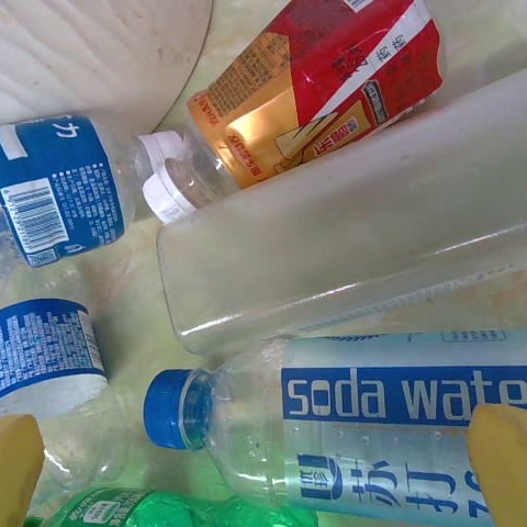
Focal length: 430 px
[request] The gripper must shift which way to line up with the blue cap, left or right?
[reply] I'd say left.
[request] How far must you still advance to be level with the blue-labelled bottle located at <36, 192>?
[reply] The blue-labelled bottle located at <36, 192>: 101 millimeters.
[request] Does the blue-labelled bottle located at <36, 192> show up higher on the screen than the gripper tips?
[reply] Yes.
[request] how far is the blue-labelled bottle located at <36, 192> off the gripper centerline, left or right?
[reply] About 87 millimeters left, I think.
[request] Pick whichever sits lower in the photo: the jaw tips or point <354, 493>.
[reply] In the photo, point <354, 493> appears lower than the jaw tips.
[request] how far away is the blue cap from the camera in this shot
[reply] Maybe 171 millimeters.
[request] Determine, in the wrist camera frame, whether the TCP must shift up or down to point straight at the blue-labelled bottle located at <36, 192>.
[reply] Up, in the camera frame.
